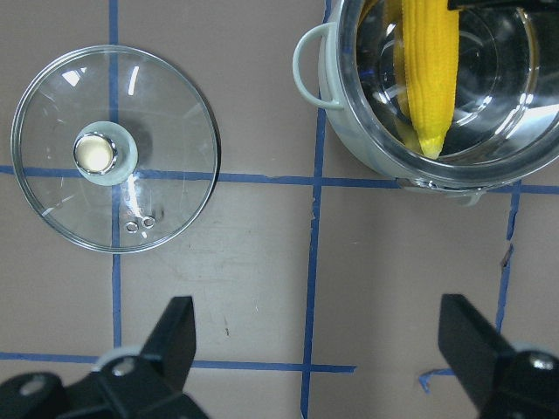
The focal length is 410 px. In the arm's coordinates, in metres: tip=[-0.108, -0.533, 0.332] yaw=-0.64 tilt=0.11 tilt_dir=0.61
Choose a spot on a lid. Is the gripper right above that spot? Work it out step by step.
Lid: pixel (115, 144)
Where the gripper would land: (293, 211)
Gap right in the image ≈ -0.189 m
Gap up in the image ≈ 0.079 m
Image right, in the arm's axes = (cos(yaw), sin(yaw)) = (cos(-0.64), sin(-0.64)) = (0.802, -0.597)
Image up, in the arm's axes = (-sin(yaw), cos(yaw)) = (0.597, 0.802)
Move = gap right × image right + gap up × image up = -0.189 × (0.802, -0.597) + 0.079 × (0.597, 0.802) = (-0.104, 0.176) m
Target = tip + move = (-0.108, -0.533) + (-0.104, 0.176) = (-0.212, -0.357) m
Distance to move = √((-0.104)² + 0.176²) = 0.204 m
Lined up (within 0.02 m)? 0.204 ≥ 0.02, so no
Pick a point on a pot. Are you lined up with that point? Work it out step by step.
Pot: pixel (501, 137)
Where the gripper would land: (293, 211)
Gap right in the image ≈ 0.206 m
Gap up in the image ≈ 0.080 m
Image right, in the arm's axes = (cos(yaw), sin(yaw)) = (cos(-0.64), sin(-0.64)) = (0.802, -0.597)
Image up, in the arm's axes = (-sin(yaw), cos(yaw)) = (0.597, 0.802)
Move = gap right × image right + gap up × image up = 0.206 × (0.802, -0.597) + 0.080 × (0.597, 0.802) = (0.213, -0.059) m
Target = tip + move = (-0.108, -0.533) + (0.213, -0.059) = (0.105, -0.592) m
Distance to move = √(0.213² + (-0.059)²) = 0.221 m
Lined up (within 0.02 m)? 0.221 ≥ 0.02, so no
